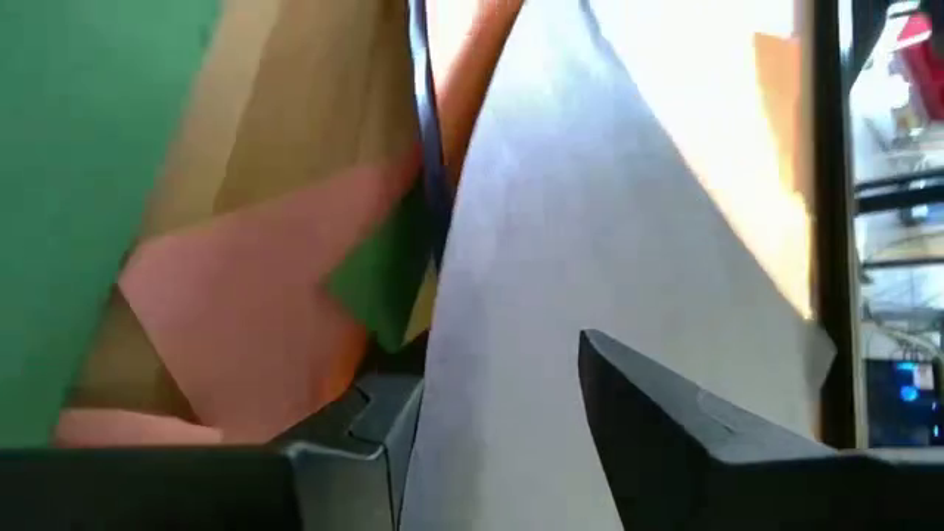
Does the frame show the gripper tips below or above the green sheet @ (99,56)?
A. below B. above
A
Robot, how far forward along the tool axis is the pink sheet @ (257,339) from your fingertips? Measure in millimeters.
7 millimeters.
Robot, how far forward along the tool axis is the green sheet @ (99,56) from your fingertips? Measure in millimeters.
18 millimeters.
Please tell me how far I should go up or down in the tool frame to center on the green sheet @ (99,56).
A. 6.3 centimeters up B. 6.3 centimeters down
A
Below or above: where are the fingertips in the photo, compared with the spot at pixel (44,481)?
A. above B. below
A
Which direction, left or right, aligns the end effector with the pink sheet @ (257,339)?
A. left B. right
A
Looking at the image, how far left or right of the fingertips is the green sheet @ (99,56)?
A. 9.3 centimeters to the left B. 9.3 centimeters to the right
A
